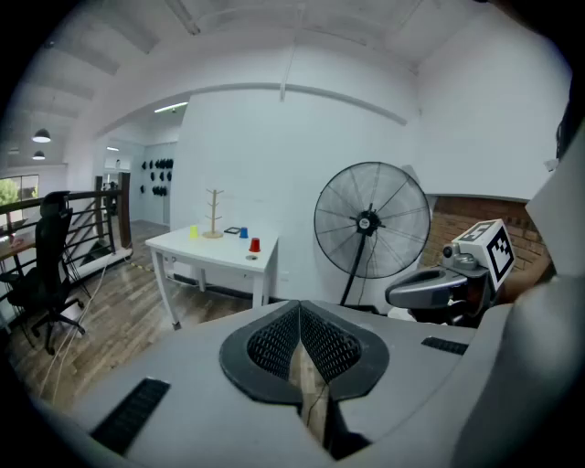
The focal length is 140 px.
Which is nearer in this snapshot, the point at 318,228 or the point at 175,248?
the point at 175,248

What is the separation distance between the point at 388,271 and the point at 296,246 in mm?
791

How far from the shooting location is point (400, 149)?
1044mm

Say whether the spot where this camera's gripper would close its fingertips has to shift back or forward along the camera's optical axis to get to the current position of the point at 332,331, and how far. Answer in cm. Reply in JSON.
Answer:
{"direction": "back", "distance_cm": 3.8}

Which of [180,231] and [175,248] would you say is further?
[180,231]

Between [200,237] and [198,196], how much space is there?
0.532 m

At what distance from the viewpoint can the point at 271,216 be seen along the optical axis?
1.203 metres

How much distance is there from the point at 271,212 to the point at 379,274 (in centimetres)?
103.0

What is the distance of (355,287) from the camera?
1386mm

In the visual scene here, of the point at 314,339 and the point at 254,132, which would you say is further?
the point at 254,132

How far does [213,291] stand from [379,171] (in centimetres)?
193.2

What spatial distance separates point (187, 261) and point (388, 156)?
1.795 metres

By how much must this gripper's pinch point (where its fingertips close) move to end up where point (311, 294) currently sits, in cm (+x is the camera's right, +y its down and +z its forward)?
(16.2, 60.0, 128.7)

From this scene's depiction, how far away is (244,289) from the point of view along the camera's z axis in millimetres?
1397

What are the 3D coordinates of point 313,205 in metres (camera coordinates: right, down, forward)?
(0.163, -0.250, 1.183)

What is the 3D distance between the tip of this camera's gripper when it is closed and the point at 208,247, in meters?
0.843

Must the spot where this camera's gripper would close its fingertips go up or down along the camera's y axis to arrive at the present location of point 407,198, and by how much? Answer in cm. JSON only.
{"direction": "up", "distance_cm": 28.3}

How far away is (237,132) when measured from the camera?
3.349 feet

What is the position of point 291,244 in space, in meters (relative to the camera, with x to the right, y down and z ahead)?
(-0.039, 0.100, 1.265)

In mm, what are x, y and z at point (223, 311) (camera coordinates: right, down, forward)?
(-703, 760, 1159)

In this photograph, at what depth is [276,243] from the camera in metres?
1.137

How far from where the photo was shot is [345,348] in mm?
59

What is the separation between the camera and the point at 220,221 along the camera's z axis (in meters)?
1.209

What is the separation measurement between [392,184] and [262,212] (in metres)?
1.027

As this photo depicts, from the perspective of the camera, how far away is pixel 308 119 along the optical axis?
1000mm

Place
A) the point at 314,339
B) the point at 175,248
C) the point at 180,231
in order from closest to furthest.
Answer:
1. the point at 314,339
2. the point at 175,248
3. the point at 180,231

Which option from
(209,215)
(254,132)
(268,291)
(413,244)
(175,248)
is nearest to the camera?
(175,248)
